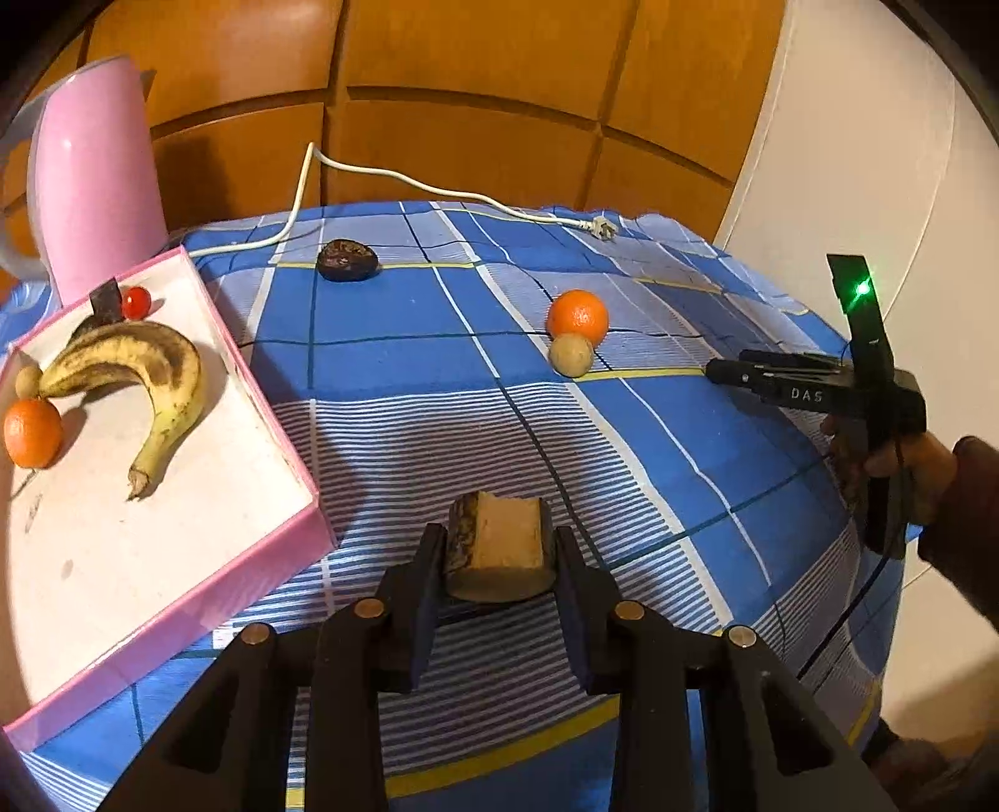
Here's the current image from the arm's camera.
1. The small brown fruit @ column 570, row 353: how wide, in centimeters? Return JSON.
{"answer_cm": 2.6}
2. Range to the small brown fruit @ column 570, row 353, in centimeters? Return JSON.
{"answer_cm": 20.0}
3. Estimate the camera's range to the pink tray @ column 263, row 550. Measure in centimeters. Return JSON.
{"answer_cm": 8.2}
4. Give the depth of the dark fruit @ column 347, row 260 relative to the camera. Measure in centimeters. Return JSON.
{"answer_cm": 23.6}
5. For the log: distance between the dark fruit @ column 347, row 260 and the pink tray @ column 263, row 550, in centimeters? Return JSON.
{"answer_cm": 22.2}
